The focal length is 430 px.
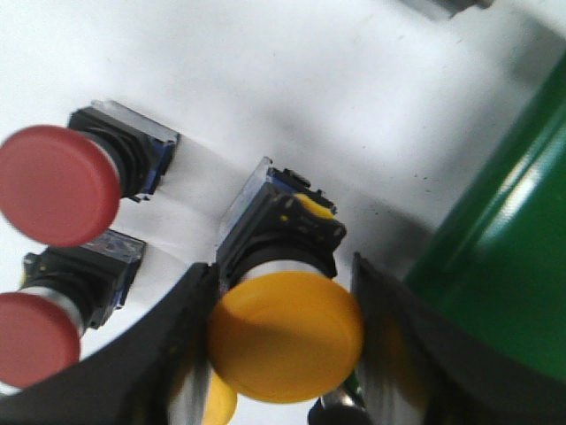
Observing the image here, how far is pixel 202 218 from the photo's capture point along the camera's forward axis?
214mm

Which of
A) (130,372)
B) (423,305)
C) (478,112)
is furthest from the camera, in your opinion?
(478,112)

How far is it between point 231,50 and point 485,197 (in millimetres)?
119

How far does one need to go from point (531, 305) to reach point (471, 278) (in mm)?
23

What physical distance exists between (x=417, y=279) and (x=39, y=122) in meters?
0.18

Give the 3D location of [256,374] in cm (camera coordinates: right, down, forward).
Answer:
(-0.6, 4.3, 10.3)

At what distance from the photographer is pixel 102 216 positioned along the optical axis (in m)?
0.13

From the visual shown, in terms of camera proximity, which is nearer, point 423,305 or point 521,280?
point 423,305

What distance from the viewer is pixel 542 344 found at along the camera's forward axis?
0.499 feet

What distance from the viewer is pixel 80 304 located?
0.17 meters

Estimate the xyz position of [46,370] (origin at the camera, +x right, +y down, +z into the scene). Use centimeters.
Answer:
(-8.2, 6.1, 15.1)

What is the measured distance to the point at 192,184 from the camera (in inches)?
8.23

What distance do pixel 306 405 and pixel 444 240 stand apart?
0.15m

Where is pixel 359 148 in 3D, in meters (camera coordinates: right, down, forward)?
(0.035, -0.021, 0.202)

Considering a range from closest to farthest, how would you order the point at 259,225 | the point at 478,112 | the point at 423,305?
the point at 423,305 < the point at 259,225 < the point at 478,112

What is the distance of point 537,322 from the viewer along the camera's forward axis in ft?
0.49

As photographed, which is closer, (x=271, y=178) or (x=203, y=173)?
(x=271, y=178)

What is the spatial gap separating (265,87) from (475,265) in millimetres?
113

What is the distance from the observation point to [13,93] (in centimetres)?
19.8

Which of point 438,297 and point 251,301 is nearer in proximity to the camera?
point 251,301

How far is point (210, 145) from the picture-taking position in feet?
0.67

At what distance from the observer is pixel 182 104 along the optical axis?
0.649 feet
